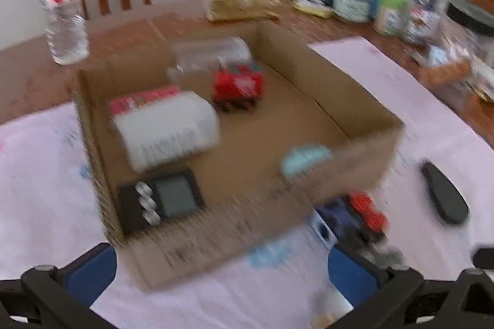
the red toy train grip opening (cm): 5
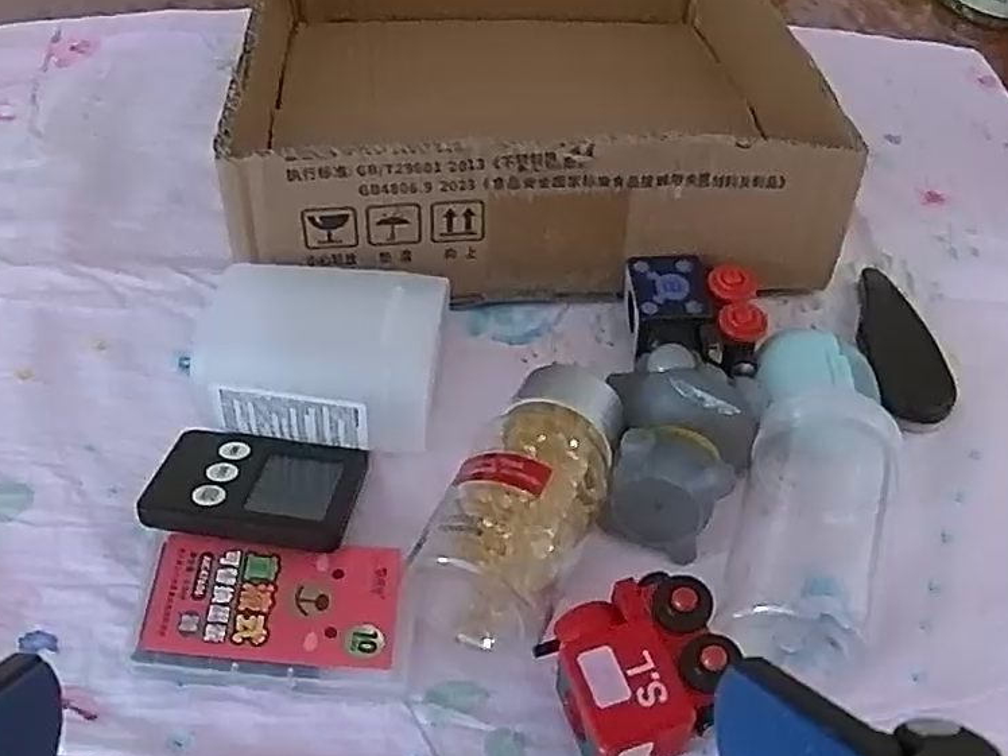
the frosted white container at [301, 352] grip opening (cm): 8
